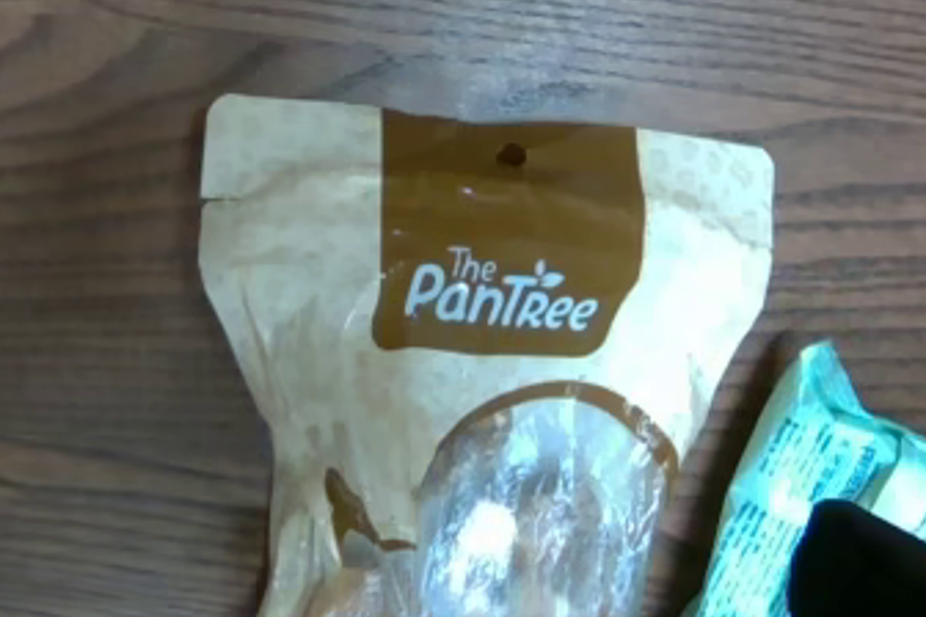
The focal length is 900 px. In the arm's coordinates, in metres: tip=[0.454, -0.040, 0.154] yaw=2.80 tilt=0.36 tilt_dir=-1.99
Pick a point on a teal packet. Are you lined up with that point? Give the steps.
Teal packet: pixel (830, 450)
Going straight down, the gripper lands at: (329, 323)
Gap right in the picture ≈ 0.131 m
Gap up in the picture ≈ -0.036 m
Picture right, in the arm's axes = (cos(yaw), sin(yaw)) = (cos(2.80), sin(2.80)) = (-0.942, 0.335)
Picture up, in the arm's axes = (-sin(yaw), cos(yaw)) = (-0.335, -0.942)
Move = gap right × picture right + gap up × picture up = 0.131 × (-0.942, 0.335) + (-0.036) × (-0.335, -0.942) = (-0.111, 0.078) m
Goal = tip + move = (0.454, -0.040) + (-0.111, 0.078) = (0.343, 0.038) m
Distance to move = √((-0.111)² + 0.078²) = 0.136 m
Lined up (within 0.02 m)? 0.136 ≥ 0.02, so no
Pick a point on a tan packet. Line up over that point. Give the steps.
Tan packet: pixel (489, 282)
Going straight down, the gripper lands at: (329, 323)
Gap right in the picture ≈ 0.038 m
Gap up in the picture ≈ 0.008 m
Picture right, in the arm's axes = (cos(yaw), sin(yaw)) = (cos(2.80), sin(2.80)) = (-0.942, 0.335)
Picture up, in the arm's axes = (-sin(yaw), cos(yaw)) = (-0.335, -0.942)
Move = gap right × picture right + gap up × picture up = 0.038 × (-0.942, 0.335) + 0.008 × (-0.335, -0.942) = (-0.038, 0.005) m
Goal = tip + move = (0.454, -0.040) + (-0.038, 0.005) = (0.416, -0.035) m
Distance to move = √((-0.038)² + 0.005²) = 0.038 m
Lined up to begin with (within 0.02 m)? 0.038 ≥ 0.02, so no
